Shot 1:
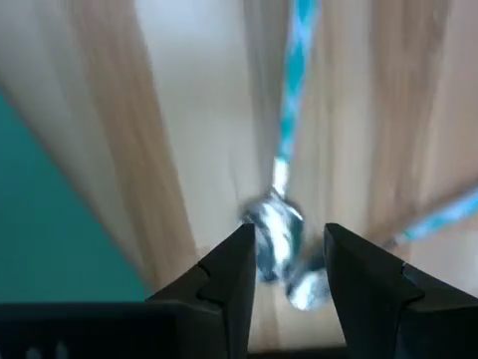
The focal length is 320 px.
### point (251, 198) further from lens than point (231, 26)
Yep.

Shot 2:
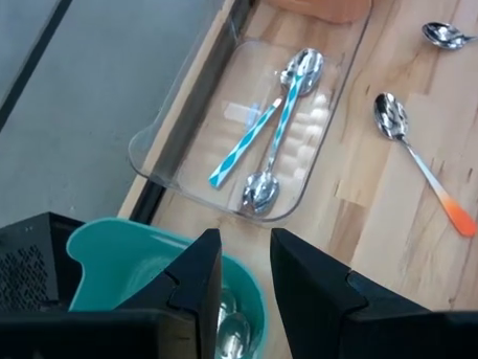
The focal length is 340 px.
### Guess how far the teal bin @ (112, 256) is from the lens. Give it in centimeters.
33.5 cm.

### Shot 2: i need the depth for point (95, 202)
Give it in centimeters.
132.5 cm.

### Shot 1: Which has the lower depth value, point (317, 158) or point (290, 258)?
Point (317, 158).

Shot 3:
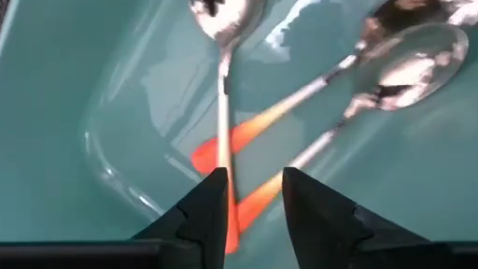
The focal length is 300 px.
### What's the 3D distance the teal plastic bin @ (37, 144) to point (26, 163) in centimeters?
1.2 cm.

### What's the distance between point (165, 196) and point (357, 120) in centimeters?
13.4 cm.

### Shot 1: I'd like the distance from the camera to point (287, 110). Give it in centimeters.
15.2 cm.

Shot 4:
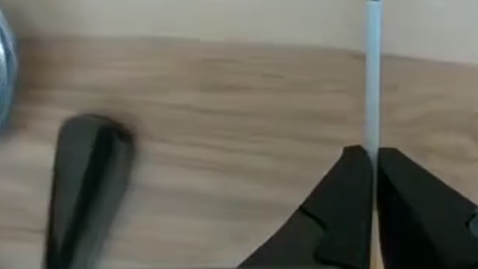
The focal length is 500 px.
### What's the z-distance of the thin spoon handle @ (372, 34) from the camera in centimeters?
12.3 cm.

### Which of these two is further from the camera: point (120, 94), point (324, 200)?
Point (120, 94).

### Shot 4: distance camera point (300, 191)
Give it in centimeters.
13.8 cm.

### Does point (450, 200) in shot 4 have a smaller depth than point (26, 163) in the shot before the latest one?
Yep.

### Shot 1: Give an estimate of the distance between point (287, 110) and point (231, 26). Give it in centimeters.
4.4 cm.

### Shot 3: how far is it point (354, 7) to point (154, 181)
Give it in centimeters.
16.1 cm.

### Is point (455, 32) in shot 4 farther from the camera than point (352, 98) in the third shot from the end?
Nope.

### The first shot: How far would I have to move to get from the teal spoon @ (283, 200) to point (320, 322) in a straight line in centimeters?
10.7 cm.

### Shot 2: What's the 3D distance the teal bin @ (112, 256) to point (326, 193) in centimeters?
24.0 cm.

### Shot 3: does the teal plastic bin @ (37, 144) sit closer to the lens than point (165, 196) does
Yep.

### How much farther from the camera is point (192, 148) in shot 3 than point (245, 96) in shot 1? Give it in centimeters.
4.4 cm.

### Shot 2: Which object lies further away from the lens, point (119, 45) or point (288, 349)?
Point (119, 45).

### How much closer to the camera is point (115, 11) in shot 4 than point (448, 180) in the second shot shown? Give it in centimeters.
23.9 cm.

